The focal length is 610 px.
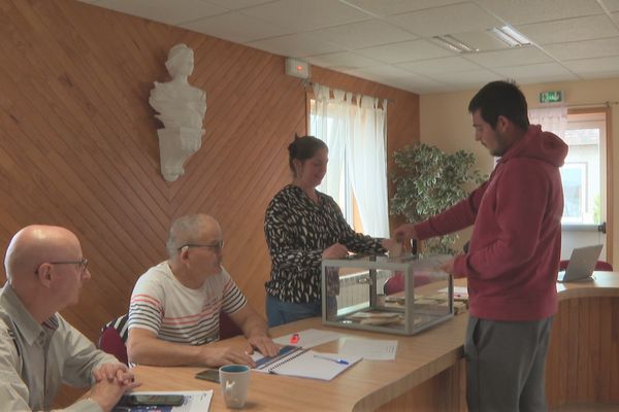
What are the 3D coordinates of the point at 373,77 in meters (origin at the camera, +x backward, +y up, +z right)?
(-5.87, 1.23, 0.62)

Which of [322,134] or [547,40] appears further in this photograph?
[322,134]

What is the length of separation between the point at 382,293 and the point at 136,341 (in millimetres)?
1041

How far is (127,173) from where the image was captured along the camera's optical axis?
12.4ft

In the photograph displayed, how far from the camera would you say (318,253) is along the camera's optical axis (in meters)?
2.41

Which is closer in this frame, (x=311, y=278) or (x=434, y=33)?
(x=311, y=278)

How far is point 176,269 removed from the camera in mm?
2141

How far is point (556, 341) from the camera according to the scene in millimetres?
3510

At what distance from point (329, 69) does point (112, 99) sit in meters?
2.30

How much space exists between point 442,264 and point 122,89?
2371mm

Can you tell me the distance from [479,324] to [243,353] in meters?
0.77

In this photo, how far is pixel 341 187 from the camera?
222 inches

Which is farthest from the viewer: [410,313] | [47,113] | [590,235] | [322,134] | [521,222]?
[590,235]

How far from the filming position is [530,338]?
196 cm

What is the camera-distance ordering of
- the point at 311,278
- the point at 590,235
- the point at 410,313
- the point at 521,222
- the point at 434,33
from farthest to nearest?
1. the point at 590,235
2. the point at 434,33
3. the point at 311,278
4. the point at 410,313
5. the point at 521,222

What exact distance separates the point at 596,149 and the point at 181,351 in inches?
233

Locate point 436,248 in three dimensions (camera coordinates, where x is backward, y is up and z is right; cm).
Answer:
(-637, -45, 133)

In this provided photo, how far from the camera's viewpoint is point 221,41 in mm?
4371

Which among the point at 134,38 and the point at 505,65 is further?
the point at 505,65

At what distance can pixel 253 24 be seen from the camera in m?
3.98

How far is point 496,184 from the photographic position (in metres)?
1.94

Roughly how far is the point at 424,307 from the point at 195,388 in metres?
1.04

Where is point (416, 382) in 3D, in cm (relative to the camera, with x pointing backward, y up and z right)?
(-181, -52, 32)
